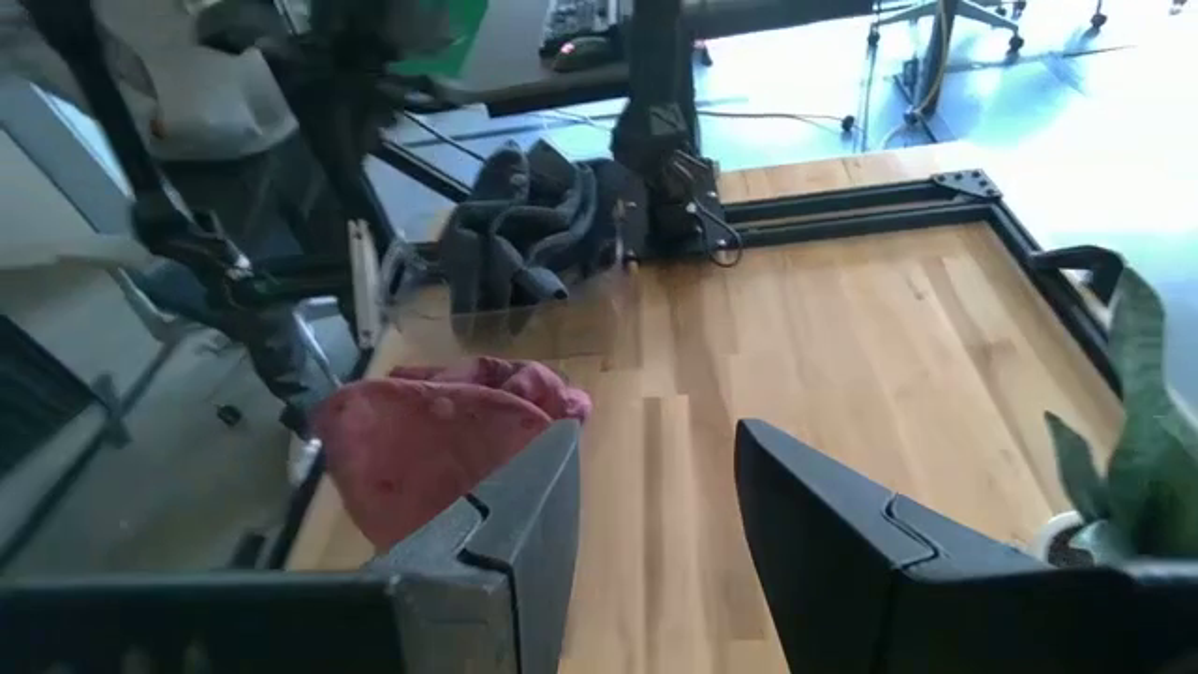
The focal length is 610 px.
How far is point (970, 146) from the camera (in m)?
0.813
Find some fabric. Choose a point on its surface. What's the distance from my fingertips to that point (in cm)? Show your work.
Where the fingertips would meet: pixel (669, 442), depth ≈ 10.9 cm
Fabric: pixel (422, 429), depth ≈ 43.4 cm
Ahead = object depth − fingertip depth = 43.4 − 10.9 = 32.5 cm
Right of the fingertips ≈ -14.5 cm
Down from the fingertips ≈ 4.7 cm
Total distance = √(ahead² + right² + down²) = √(32.5² + (-14.5)² + 4.7²) = 35.9 cm
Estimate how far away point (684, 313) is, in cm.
68.3
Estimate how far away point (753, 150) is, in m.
2.638
